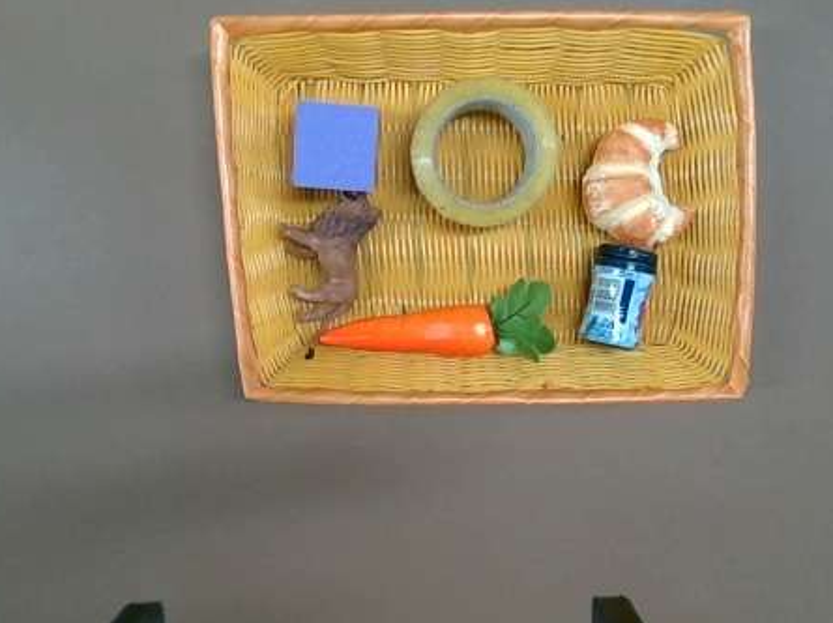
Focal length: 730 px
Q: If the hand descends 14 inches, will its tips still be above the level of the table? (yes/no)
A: Yes.
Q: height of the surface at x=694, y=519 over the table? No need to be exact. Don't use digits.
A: Zero inches.
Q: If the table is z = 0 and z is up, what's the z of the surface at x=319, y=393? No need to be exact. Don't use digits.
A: Two inches.
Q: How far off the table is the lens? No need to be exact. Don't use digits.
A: Twenty-four inches.
